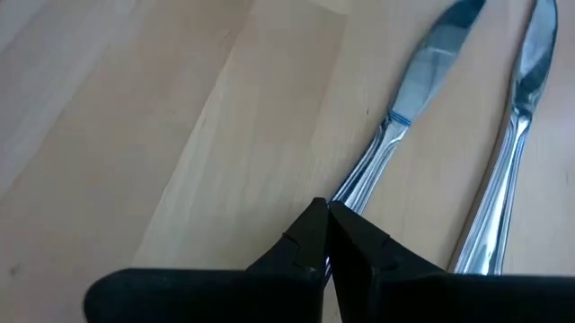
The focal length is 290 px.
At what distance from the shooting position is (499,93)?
118mm

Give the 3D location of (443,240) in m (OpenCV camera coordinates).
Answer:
(0.054, 0.027, 0.102)

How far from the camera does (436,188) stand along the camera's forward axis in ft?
0.35

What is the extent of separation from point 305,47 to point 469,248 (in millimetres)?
94

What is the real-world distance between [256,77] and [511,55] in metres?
0.11

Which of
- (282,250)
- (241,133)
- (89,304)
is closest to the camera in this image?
(89,304)

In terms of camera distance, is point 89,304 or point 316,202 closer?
point 89,304

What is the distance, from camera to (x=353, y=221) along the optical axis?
3.37 inches

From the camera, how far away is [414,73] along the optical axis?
11.3 cm

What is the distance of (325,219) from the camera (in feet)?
0.29

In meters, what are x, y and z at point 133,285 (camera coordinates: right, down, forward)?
(-0.019, 0.015, 0.035)

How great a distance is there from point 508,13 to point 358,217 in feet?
0.40

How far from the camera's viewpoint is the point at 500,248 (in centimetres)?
10.1

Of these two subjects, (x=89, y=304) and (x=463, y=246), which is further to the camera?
(x=463, y=246)

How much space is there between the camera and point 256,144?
99 millimetres

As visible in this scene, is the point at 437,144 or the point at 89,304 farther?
the point at 437,144

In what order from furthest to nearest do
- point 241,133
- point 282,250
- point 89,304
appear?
point 241,133, point 282,250, point 89,304

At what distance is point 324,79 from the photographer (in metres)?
0.11

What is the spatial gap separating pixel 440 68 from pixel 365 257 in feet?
0.29

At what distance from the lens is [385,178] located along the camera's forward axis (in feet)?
0.34

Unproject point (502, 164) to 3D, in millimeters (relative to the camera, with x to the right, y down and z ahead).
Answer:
(81, 0, 109)

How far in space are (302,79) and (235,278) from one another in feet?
0.28
